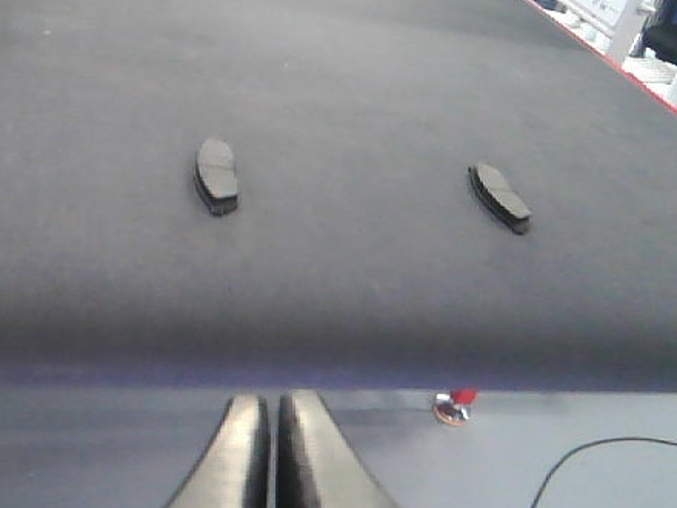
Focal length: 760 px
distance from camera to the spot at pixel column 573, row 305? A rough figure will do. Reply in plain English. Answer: The distance between the lens and the spot at pixel column 573, row 305 is 66 centimeters.
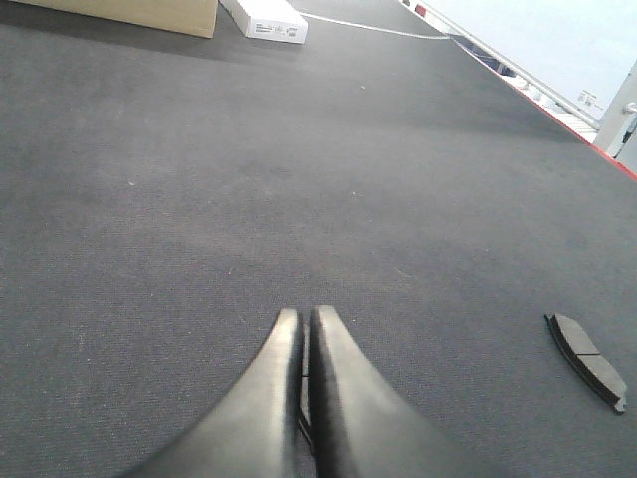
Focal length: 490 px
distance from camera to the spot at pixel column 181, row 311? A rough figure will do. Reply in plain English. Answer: The distance between the lens and the spot at pixel column 181, row 311 is 42 centimeters.
